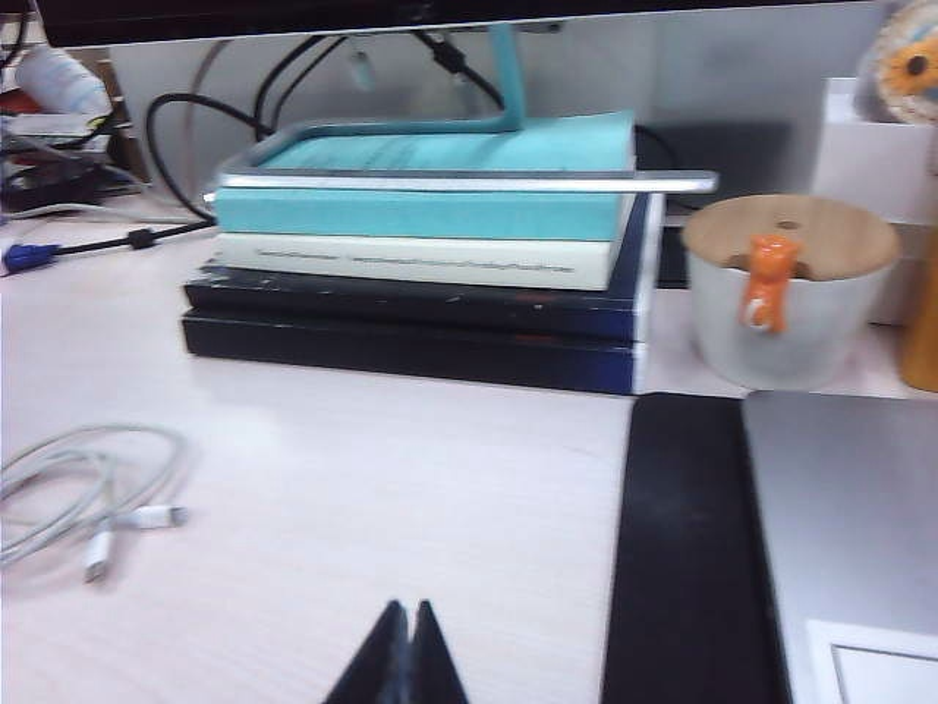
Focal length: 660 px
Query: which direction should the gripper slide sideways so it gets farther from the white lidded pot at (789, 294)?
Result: Left.
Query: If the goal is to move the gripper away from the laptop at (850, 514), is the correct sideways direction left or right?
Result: Left.
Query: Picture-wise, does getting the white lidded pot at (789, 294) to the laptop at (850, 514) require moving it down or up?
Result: Down.
